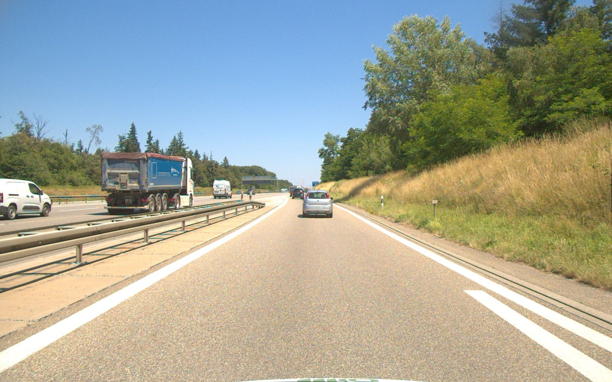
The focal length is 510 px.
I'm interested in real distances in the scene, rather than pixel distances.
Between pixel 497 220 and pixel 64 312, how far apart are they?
12.2m

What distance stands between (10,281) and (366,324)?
6.00 metres

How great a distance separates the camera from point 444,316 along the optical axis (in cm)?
628

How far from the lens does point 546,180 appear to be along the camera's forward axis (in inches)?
584

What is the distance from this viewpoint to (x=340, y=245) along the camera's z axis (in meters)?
14.0

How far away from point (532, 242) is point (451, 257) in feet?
5.79

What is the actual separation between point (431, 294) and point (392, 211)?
68.4 ft

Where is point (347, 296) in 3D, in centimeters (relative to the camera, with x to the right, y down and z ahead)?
(52, 147, 730)

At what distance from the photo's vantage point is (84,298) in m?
7.04

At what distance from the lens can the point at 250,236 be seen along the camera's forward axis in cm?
1650

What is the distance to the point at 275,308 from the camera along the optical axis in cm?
654

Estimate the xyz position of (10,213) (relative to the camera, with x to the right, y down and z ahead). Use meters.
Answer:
(-13.63, 1.09, 23.38)

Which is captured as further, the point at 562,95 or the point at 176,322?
the point at 562,95

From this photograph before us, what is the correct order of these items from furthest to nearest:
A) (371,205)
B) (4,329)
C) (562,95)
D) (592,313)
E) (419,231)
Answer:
(371,205), (562,95), (419,231), (592,313), (4,329)

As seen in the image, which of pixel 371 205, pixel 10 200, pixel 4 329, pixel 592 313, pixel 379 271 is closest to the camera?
pixel 4 329

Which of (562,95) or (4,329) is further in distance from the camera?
(562,95)

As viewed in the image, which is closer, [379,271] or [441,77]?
[379,271]

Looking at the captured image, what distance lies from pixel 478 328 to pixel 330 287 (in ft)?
9.02

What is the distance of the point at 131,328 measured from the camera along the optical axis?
5.58 meters

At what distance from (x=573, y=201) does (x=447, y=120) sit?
83.2 ft

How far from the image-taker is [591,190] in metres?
12.1

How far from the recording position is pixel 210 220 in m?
23.9

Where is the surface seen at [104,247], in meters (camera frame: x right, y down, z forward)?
(-5.18, 1.43, 12.88)
